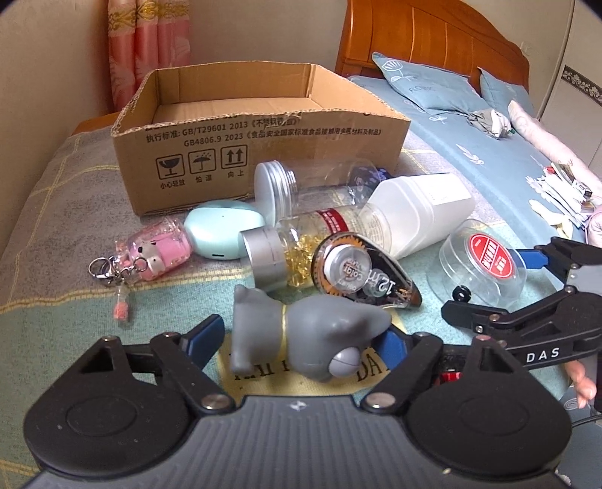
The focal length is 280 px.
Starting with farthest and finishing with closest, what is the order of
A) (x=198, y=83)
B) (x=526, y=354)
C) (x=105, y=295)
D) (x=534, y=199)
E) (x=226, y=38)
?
(x=226, y=38) > (x=534, y=199) > (x=198, y=83) > (x=105, y=295) > (x=526, y=354)

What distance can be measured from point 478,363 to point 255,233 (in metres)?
0.12

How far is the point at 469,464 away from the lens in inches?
1.34

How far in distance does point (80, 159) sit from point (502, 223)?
19.75 inches

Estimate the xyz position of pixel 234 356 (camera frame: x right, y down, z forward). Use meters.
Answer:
(-0.027, 0.044, 0.112)

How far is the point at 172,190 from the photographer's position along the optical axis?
0.626 ft

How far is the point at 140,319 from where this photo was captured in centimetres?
14.7

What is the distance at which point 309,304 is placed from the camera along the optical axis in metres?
0.12

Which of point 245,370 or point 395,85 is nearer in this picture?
point 245,370

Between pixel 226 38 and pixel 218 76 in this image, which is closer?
pixel 218 76

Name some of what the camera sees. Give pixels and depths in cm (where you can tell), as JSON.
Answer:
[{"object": "grey figurine", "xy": [301, 335], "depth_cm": 11.5}, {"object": "blanket", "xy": [57, 301]}, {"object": "correction tape", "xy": [365, 271], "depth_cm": 15.2}, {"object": "capsule bottle", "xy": [301, 248], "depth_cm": 15.3}, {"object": "mint case", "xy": [222, 233], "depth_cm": 17.6}, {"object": "cardboard box", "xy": [263, 151], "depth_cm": 19.6}]

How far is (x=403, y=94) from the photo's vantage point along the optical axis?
943 mm

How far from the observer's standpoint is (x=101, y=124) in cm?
31.1

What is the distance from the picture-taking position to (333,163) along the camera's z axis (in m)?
0.23

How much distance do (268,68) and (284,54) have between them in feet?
3.04

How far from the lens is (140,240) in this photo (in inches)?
6.15

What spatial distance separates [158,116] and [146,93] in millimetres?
59

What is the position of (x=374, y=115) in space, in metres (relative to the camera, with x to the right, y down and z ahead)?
(0.062, -0.111, 0.202)
